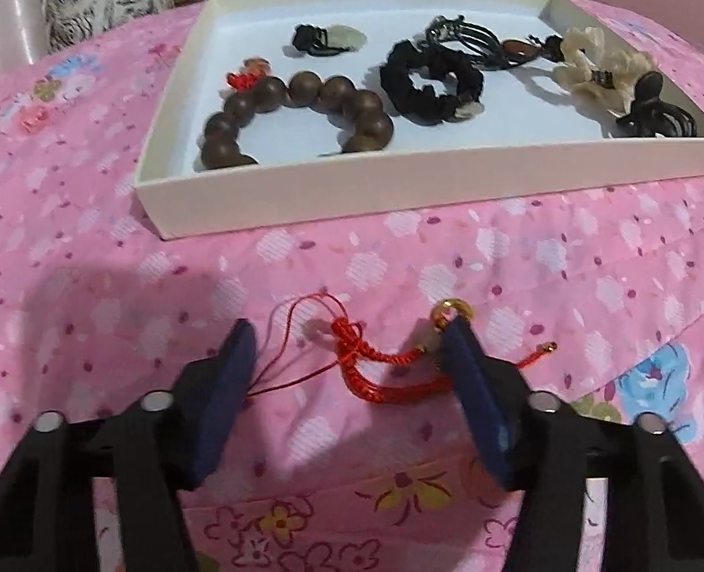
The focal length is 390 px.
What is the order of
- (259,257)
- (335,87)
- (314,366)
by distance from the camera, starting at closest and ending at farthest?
(314,366) → (259,257) → (335,87)

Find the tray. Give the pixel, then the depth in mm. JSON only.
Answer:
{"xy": [413, 186], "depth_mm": 146}

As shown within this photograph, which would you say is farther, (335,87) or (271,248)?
(335,87)

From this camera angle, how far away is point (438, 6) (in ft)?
0.90

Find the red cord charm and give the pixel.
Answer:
[350,343]

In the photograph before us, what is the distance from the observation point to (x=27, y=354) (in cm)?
11.9

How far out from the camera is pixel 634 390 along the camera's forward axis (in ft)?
0.36

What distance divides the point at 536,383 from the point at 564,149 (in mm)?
95

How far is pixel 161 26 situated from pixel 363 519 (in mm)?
399

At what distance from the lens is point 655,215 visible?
0.510 feet

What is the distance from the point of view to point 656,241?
14.7 centimetres

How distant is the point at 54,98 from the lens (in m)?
0.21

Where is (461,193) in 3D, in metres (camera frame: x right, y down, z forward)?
(0.045, -0.037, 0.154)

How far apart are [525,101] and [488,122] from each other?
0.04 meters

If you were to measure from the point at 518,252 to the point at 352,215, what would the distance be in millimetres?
68

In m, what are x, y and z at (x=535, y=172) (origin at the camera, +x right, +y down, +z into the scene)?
(0.079, -0.046, 0.149)

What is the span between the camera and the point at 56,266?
143mm

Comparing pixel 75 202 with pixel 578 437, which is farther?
pixel 75 202

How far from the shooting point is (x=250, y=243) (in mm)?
150

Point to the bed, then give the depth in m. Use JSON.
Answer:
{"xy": [32, 269], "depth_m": 0.141}
